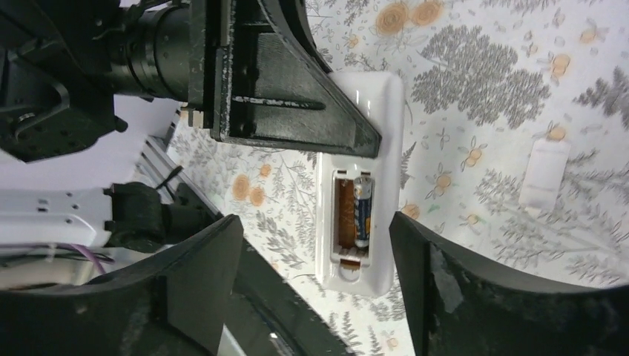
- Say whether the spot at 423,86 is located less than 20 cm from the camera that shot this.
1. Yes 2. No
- 2.
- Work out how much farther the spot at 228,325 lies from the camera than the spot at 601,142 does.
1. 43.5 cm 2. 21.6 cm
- 2.
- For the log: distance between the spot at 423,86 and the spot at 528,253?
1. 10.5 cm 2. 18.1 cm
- 2.
